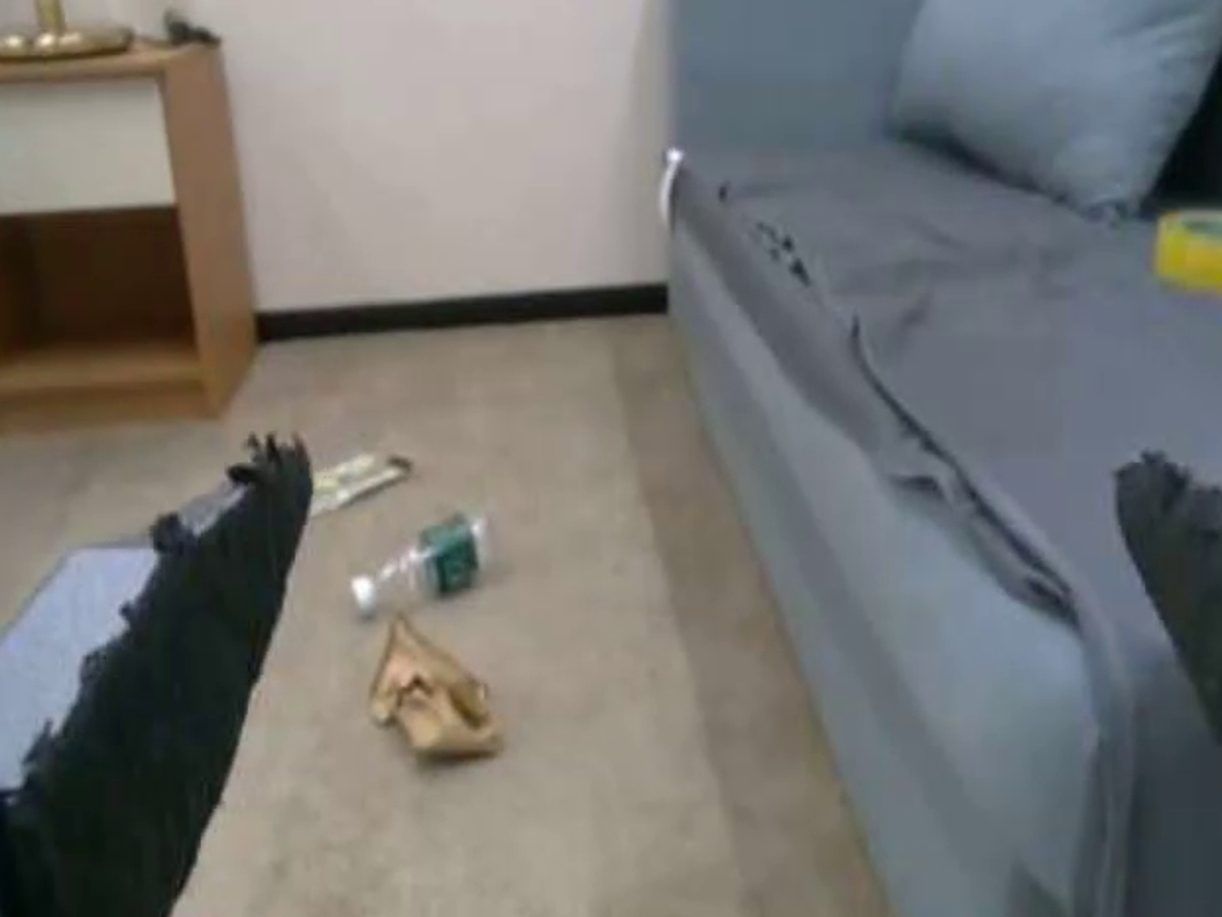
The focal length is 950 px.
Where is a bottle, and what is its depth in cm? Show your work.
Location: (445, 563)
Opposite edges: (356, 604), (488, 538)
Size in the image = sqrt((488 - 356)^2 + (604 - 538)^2) = 148 px
Physical size ≈ 16.8 cm
Depth = focal length * physical size / size in the image = 950 * 16.8 / 148 = 107.8 cm
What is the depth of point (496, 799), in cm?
89.9
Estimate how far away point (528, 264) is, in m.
1.921
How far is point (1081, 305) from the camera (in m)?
0.889
